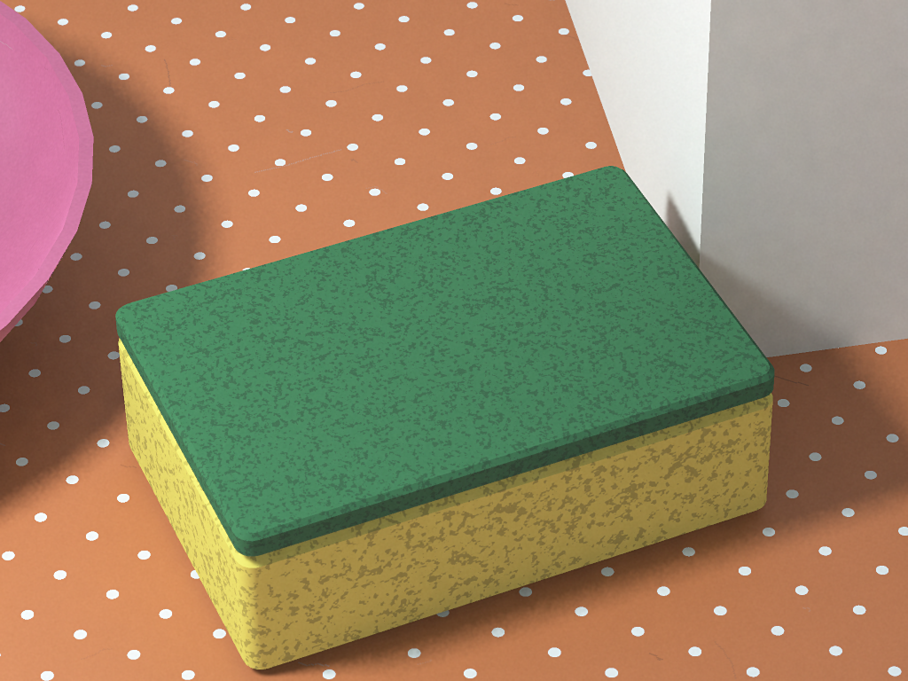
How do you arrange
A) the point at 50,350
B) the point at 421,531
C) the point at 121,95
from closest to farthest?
the point at 421,531, the point at 50,350, the point at 121,95

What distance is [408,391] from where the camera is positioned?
65.5cm

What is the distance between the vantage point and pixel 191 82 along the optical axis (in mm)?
791

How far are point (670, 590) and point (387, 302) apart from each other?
79 millimetres

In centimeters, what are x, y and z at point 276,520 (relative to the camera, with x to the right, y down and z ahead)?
(-3.3, 3.3, 63.0)

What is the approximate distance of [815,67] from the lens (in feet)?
2.192

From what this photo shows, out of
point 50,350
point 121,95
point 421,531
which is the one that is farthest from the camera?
point 121,95

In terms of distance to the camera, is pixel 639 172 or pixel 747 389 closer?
pixel 747 389

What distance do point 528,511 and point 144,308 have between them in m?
0.087

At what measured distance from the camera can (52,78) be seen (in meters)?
0.733

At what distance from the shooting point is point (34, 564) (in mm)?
675

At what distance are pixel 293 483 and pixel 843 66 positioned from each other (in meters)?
0.137

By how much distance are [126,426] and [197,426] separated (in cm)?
5.8

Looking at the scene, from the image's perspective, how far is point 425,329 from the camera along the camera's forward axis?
26.32 inches

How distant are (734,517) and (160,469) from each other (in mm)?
114

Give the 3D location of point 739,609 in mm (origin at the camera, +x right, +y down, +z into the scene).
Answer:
(55, 52, 663)

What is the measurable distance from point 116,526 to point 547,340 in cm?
9.4

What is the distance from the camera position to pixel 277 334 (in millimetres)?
668

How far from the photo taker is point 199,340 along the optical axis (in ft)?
2.189

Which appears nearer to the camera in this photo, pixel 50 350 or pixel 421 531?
pixel 421 531

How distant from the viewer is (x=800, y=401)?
70.7cm

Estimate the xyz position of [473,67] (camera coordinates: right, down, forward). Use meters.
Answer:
(0.005, -0.063, 0.793)
